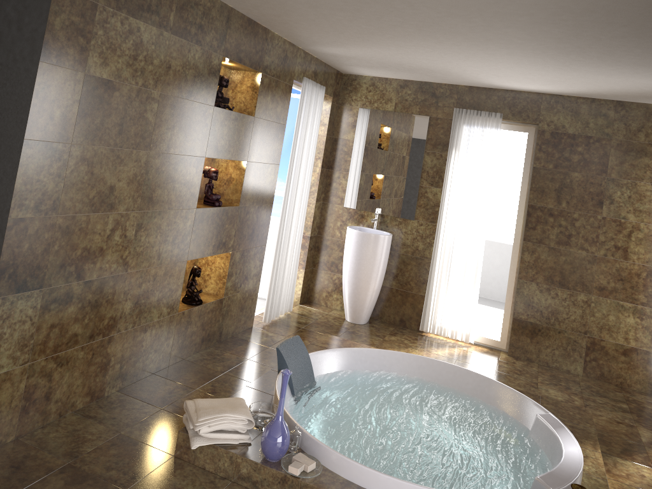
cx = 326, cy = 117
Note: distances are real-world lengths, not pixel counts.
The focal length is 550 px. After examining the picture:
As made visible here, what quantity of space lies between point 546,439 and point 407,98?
3.33 meters

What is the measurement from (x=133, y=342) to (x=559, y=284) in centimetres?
374

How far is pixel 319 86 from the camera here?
5417mm

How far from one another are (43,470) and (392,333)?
3.43 m

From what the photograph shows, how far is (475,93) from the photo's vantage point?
5535 mm

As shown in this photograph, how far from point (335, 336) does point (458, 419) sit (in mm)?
1311

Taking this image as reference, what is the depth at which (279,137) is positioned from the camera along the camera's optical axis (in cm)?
482

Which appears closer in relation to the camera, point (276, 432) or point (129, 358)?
point (276, 432)

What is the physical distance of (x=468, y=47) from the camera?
3956mm

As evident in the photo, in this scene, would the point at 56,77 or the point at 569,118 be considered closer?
the point at 56,77

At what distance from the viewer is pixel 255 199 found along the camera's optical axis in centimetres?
456

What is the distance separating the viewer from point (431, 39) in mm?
3886

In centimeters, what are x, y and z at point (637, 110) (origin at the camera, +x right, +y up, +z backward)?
(283, 7, -500)

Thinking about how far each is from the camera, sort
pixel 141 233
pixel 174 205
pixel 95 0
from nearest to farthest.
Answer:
pixel 95 0 → pixel 141 233 → pixel 174 205

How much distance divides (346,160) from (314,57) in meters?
1.26

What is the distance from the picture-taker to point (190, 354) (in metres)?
3.94

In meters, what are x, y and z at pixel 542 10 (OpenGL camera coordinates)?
(1.13, 0.56, -2.89)

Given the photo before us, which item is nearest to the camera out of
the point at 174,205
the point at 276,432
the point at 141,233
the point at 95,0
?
the point at 276,432

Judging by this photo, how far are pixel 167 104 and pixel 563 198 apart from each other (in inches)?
147

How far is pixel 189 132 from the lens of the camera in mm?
3606

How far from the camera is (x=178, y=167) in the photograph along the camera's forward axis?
11.6 feet

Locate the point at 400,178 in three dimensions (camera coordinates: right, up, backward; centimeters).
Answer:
(77, -63, -570)

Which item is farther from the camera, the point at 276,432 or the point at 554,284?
the point at 554,284
